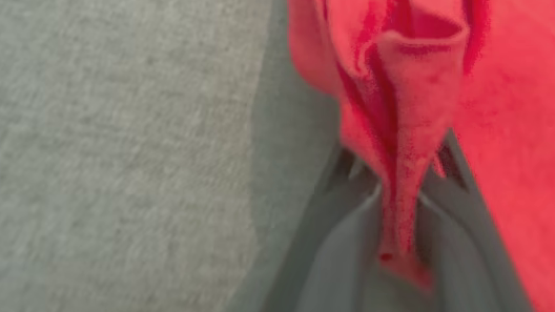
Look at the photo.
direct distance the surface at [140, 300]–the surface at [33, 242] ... 0.023 m
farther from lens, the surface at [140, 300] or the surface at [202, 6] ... the surface at [202, 6]
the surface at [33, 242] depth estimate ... 0.108 m
